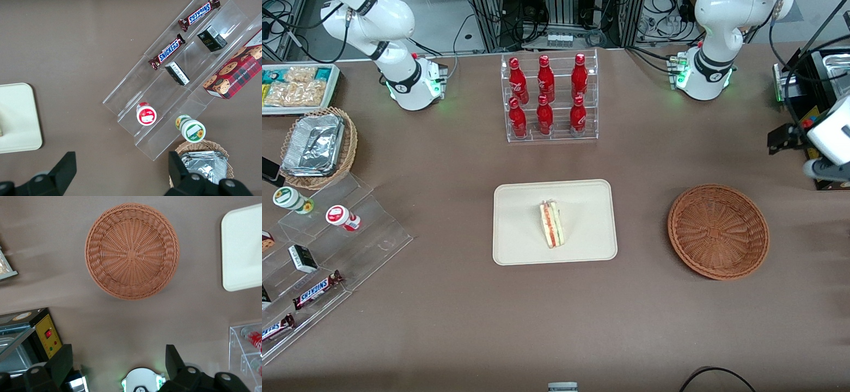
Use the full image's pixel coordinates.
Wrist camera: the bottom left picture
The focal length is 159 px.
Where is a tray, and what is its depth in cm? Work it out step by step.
Position in the image: (242, 249)
Endpoints: (241, 208), (241, 289)
Apparent span = 289 − 208 = 81 px
Actual span ≈ 26.8 cm
Depth = focal length × actual span ÷ apparent span = 159 × 26.8 ÷ 81 = 52.6 cm
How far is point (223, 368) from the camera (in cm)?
71.2
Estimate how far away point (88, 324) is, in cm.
64.7
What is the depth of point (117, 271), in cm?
55.5
